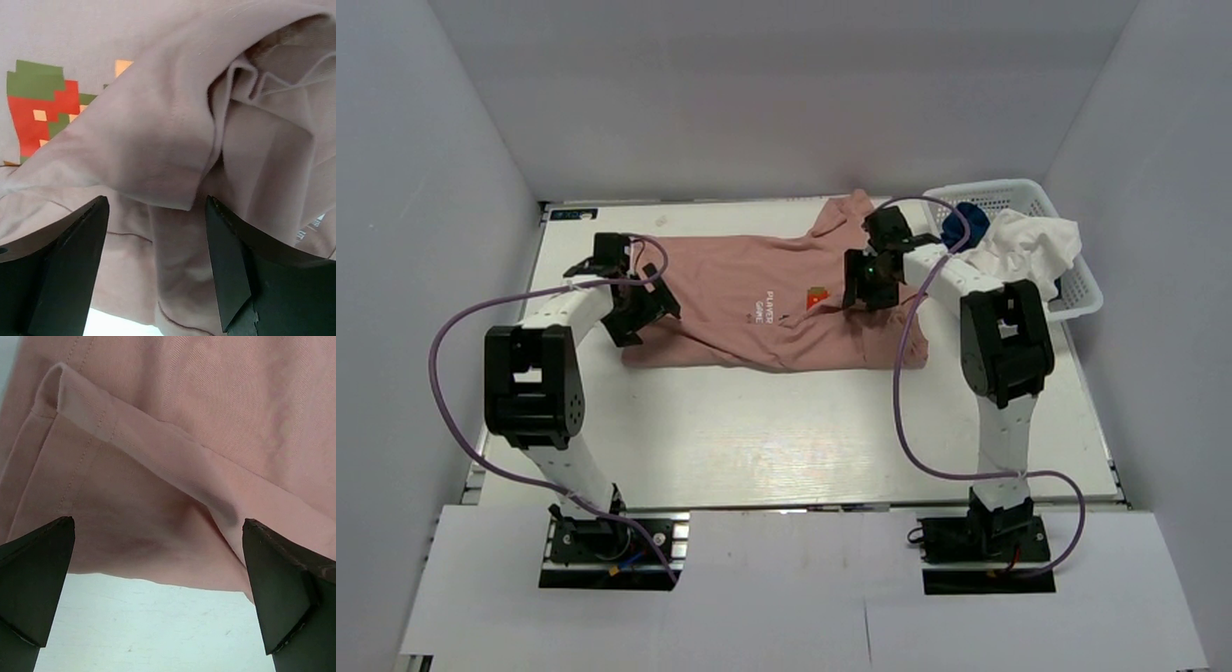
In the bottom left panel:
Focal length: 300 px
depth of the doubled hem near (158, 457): 147 mm.
